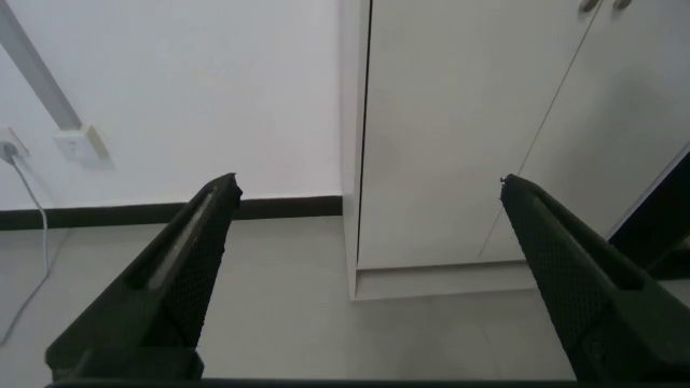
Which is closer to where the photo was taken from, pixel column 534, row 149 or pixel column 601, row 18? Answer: pixel column 601, row 18
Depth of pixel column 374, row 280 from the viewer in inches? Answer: 30.9 in
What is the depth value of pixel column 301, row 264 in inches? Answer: 32.6 in
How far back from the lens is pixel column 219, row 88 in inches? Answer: 26.3 in
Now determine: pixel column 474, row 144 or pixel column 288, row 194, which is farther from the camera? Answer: pixel column 288, row 194
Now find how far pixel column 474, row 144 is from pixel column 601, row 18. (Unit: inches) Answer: 7.4 in
